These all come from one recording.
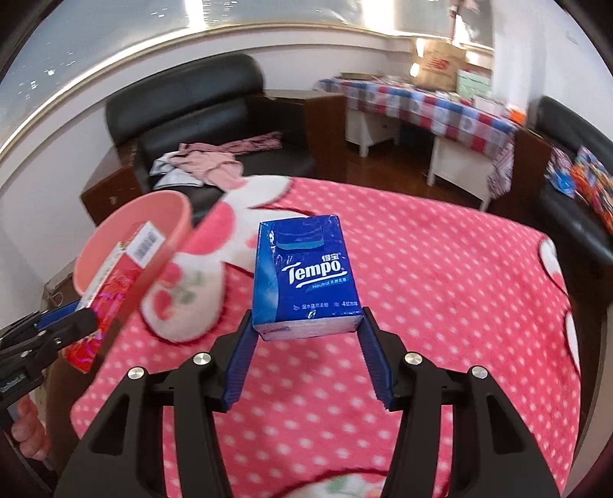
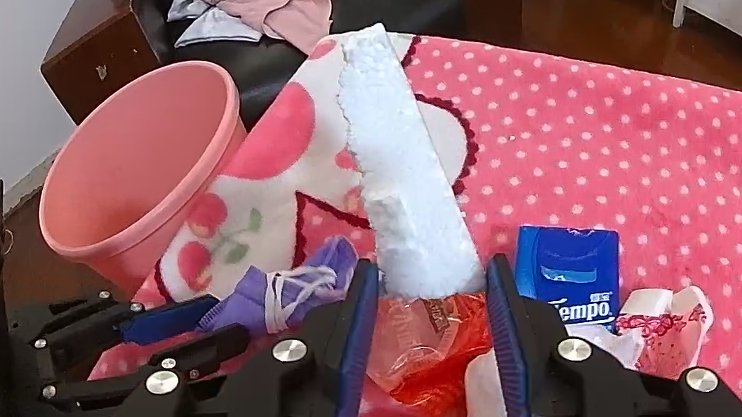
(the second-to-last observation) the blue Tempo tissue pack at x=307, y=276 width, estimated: 0.05 m
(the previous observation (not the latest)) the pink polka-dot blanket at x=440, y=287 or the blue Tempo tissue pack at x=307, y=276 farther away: the pink polka-dot blanket
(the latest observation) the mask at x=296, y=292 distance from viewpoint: 0.21 m
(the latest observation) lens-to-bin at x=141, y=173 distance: 0.41 m
